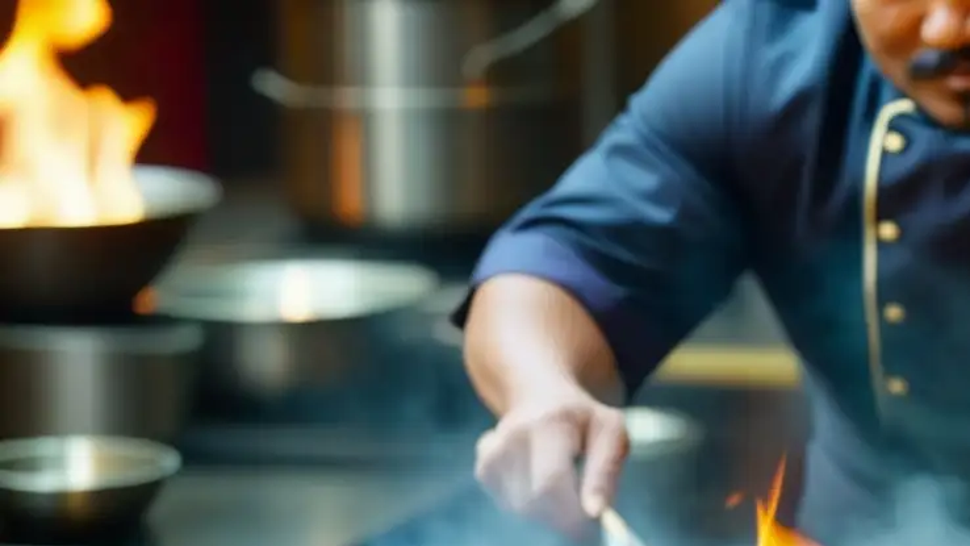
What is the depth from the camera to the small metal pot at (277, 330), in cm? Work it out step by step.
Edge pixels: (150, 290), (436, 288)
True span across the view ≈ 28.2 cm
Span in pixels = √((436 − 150)² + (290 − 288)²) = 286 px
Focal length ≈ 3620 px
Depth = focal length × true span / span in pixels = 3620 × 28.2 / 286 = 356.9 cm
